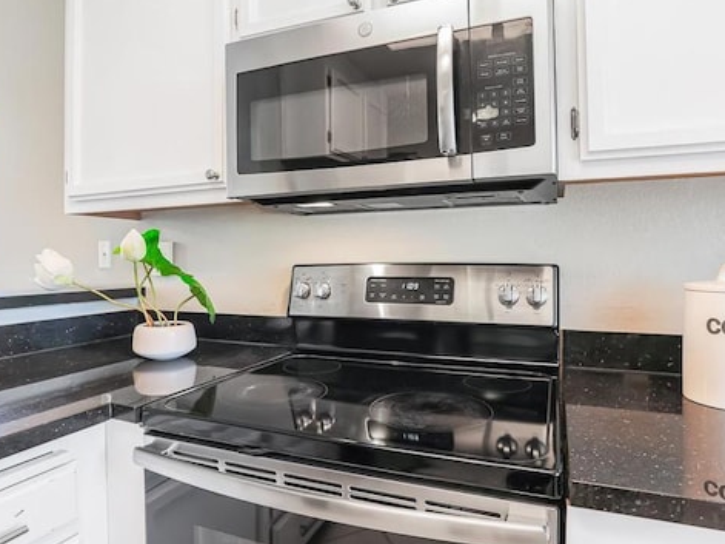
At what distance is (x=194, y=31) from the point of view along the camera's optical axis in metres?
1.27

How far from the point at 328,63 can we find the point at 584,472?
3.05 feet

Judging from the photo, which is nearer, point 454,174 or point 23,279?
point 454,174

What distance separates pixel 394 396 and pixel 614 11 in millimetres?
886

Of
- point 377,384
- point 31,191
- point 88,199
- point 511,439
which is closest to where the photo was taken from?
point 511,439

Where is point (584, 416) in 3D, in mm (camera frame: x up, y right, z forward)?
(-262, 403, 855)

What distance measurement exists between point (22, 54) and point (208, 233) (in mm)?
1255

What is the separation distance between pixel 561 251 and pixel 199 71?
42.2 inches

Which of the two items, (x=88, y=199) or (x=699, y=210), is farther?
(x=88, y=199)

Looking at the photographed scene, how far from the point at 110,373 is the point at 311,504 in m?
0.68

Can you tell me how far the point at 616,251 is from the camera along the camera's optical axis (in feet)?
3.82

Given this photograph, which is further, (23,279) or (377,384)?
(23,279)

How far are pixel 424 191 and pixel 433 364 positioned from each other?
0.48 meters

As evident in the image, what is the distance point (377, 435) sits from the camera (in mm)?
781

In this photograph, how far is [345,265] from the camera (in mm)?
1379

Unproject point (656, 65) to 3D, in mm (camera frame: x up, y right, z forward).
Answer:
(390, 556, 868)

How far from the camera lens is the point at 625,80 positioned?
888 mm

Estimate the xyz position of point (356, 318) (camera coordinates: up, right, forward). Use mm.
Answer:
(-130, -16, 1350)

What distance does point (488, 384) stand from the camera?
1.11 m

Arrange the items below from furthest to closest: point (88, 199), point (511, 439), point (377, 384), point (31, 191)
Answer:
point (31, 191) > point (88, 199) > point (377, 384) > point (511, 439)

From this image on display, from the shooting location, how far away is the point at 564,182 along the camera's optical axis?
98 cm

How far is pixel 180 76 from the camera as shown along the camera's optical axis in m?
1.30

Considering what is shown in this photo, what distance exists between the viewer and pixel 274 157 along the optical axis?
1.13 metres
